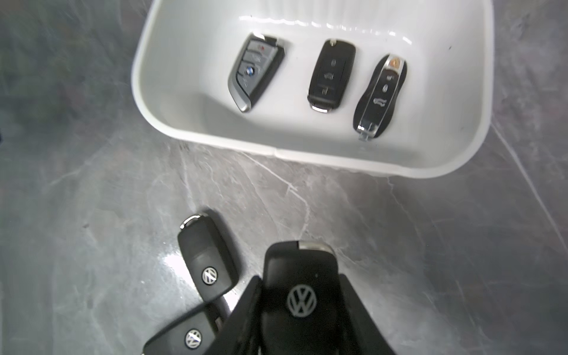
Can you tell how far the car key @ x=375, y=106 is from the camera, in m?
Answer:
approximately 0.173 m
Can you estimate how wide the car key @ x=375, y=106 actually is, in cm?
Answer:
approximately 2.8 cm
